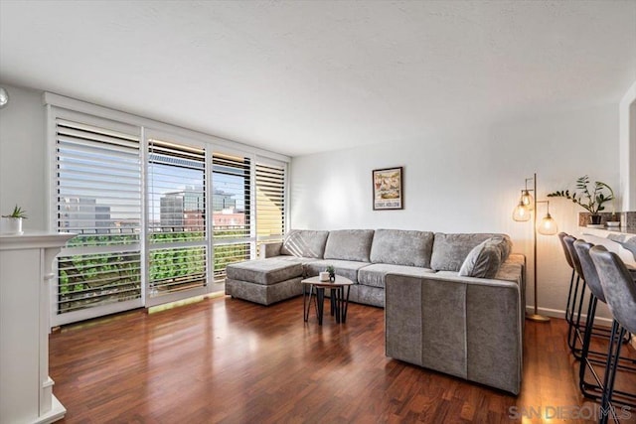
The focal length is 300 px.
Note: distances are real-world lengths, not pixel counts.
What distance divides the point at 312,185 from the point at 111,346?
3.88 m

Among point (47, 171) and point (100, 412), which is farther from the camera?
point (47, 171)

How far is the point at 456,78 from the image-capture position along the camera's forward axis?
8.64 ft

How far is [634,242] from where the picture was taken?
1564 mm

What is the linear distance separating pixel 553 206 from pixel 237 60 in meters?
3.80

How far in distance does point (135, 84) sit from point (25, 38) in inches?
31.0

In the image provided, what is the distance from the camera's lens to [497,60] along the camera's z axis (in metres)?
2.31

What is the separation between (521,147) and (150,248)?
15.8 ft

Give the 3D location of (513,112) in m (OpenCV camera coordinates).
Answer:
(2.29, -1.16, 3.46)

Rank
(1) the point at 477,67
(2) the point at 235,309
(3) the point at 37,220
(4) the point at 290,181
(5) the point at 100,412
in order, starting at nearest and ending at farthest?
(5) the point at 100,412
(1) the point at 477,67
(3) the point at 37,220
(2) the point at 235,309
(4) the point at 290,181

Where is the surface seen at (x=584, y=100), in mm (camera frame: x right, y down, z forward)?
(2821, -1177, 3129)

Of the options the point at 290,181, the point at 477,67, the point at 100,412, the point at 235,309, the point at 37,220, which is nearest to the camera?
the point at 100,412

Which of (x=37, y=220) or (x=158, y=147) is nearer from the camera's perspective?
(x=37, y=220)

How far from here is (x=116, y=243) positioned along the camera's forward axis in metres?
3.46

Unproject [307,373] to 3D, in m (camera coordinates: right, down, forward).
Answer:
(-0.08, 1.19, 2.17)

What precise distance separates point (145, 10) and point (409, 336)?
111 inches

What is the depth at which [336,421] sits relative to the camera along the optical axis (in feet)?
5.42

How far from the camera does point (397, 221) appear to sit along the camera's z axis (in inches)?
185

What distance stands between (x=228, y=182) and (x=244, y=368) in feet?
10.2

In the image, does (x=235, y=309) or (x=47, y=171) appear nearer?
(x=47, y=171)

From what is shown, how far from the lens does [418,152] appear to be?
4473 millimetres

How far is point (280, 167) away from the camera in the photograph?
229 inches

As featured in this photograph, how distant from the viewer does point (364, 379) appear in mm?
2080
